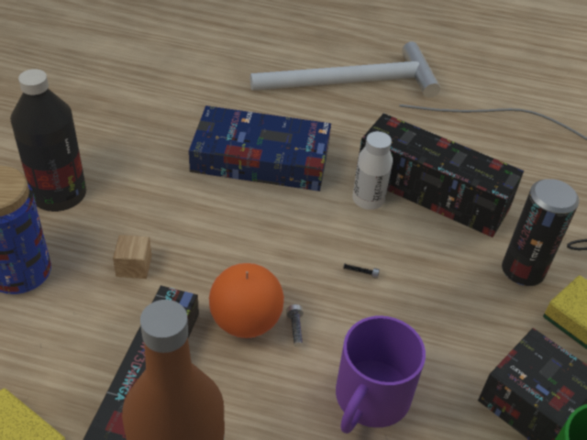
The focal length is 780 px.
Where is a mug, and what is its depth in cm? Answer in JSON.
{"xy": [379, 360], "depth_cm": 83.8}
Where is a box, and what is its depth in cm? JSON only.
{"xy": [260, 148], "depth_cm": 101.4}
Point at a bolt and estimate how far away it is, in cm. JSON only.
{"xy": [295, 316], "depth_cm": 86.2}
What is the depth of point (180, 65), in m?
1.195
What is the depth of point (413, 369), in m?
0.797
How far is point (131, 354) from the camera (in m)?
0.789
